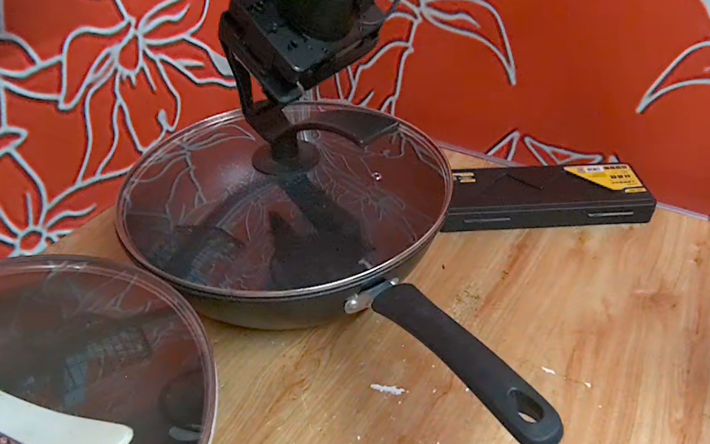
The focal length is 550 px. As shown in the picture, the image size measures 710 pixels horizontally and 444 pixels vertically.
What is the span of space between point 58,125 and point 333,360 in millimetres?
403

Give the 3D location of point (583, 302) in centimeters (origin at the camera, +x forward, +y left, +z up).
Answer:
(50.9, -22.3, -7.5)

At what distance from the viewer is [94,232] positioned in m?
0.643

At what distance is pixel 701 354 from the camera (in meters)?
0.450

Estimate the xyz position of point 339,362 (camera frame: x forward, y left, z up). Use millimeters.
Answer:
(468, 12, -117)

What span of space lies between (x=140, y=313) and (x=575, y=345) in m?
0.365

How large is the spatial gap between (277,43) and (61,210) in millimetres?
407

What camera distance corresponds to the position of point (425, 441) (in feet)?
1.311

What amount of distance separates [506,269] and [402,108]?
39.6cm

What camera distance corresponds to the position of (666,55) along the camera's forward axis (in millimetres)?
644

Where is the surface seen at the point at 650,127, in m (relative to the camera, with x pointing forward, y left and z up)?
(0.687, -0.375, 0.109)

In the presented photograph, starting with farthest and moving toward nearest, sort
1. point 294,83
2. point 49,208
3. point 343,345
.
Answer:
point 49,208
point 343,345
point 294,83

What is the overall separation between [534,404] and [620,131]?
1.705ft

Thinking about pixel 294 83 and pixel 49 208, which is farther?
pixel 49 208

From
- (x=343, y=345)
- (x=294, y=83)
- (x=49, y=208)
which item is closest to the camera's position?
(x=294, y=83)

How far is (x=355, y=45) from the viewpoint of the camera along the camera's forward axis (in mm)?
395

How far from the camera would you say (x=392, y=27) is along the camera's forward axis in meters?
0.825

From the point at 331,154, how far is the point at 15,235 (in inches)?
13.83

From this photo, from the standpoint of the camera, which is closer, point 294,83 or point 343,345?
point 294,83

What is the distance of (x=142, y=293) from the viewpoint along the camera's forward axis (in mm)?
426

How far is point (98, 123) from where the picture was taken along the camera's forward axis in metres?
0.679

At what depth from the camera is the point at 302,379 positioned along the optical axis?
0.456 metres
